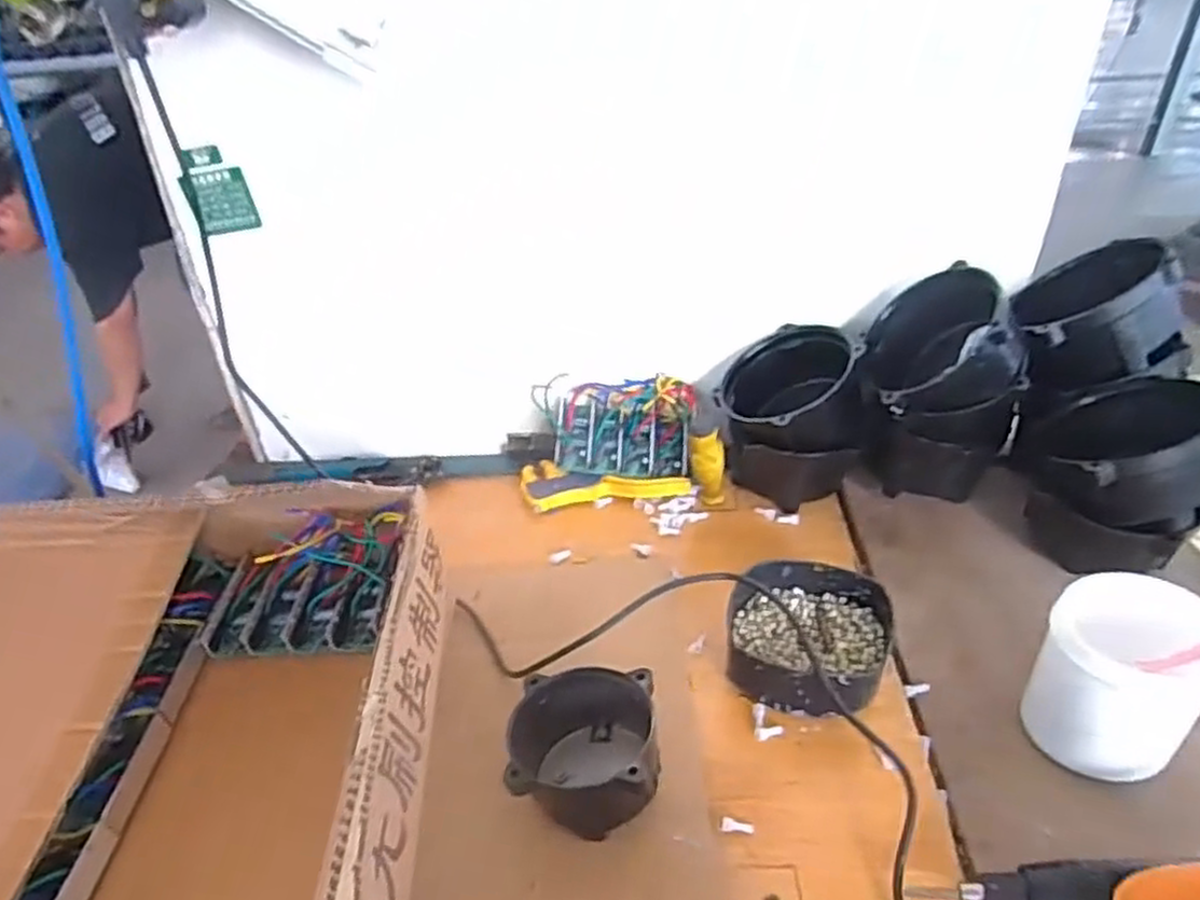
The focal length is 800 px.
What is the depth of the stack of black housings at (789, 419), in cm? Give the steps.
Endpoints: (789, 325), (789, 512)
Real span ≈ 18.1 cm
Span in the image = 512 − 325 = 187 px
Depth = focal length × real span ÷ span in the image = 800 × 18.1 ÷ 187 = 77.4 cm
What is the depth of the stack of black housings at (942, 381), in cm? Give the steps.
Endpoints: (958, 261), (957, 503)
Real span ≈ 22.1 cm
Span in the image = √((958 − 957)² + (503 − 261)²) = 242 px
Depth = focal length × real span ÷ span in the image = 800 × 22.1 ÷ 242 = 73.1 cm
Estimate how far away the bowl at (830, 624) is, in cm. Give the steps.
Endpoints: (726, 638), (892, 638)
Real span ≈ 12.9 cm
Span in the image = 892 − 726 = 166 px
Depth = focal length × real span ÷ span in the image = 800 × 12.9 ÷ 166 = 62.2 cm
